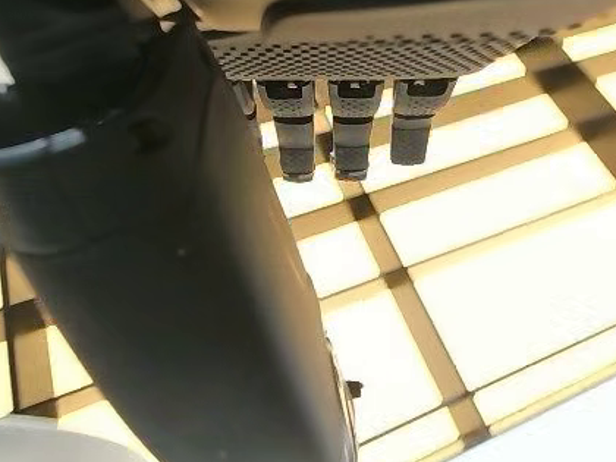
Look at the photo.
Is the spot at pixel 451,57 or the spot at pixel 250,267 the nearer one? The spot at pixel 250,267.
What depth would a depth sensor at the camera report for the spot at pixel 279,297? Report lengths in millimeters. 67 mm.
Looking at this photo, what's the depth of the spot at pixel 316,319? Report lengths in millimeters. 84 mm.
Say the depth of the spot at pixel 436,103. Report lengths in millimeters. 135 mm.
